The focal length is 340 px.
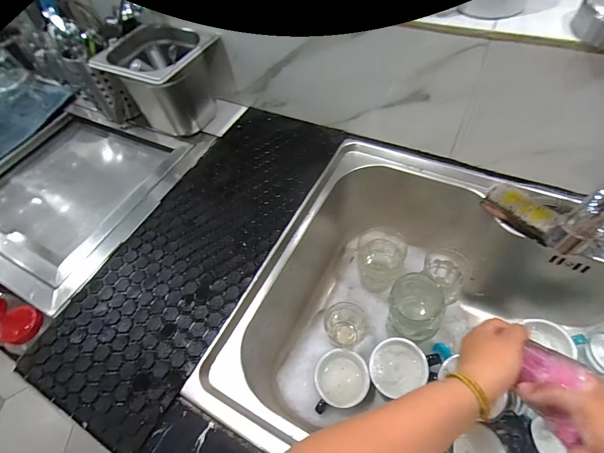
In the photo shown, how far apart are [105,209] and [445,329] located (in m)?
0.694

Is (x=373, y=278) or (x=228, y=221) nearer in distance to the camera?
(x=228, y=221)

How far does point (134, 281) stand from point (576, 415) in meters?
0.544

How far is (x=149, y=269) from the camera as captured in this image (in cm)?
50.7

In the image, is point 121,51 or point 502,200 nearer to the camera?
point 502,200

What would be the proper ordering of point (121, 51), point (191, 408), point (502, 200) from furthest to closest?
point (121, 51) → point (502, 200) → point (191, 408)

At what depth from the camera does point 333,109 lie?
2.047 feet

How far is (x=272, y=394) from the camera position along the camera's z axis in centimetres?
56.6

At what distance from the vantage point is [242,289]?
0.468 metres

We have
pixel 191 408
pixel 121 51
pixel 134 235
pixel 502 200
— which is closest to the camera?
pixel 191 408

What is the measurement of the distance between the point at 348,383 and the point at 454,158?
0.409 meters

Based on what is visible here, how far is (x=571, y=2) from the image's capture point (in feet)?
1.364

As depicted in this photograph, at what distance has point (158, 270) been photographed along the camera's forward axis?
0.503 m

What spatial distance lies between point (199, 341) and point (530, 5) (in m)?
0.599

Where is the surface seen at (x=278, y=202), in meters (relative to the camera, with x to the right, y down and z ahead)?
(-0.039, -0.040, 0.561)

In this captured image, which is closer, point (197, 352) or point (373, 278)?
point (197, 352)

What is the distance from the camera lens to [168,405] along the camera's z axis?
1.295ft

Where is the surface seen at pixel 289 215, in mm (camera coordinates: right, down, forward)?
(-21, -18, 542)

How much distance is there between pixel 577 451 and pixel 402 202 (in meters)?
0.436

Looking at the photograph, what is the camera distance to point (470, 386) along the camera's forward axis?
0.335 meters

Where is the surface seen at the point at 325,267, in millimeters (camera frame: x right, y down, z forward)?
(48, 82, 681)

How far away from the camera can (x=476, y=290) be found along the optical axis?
616 millimetres

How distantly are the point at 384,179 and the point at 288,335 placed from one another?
337 mm
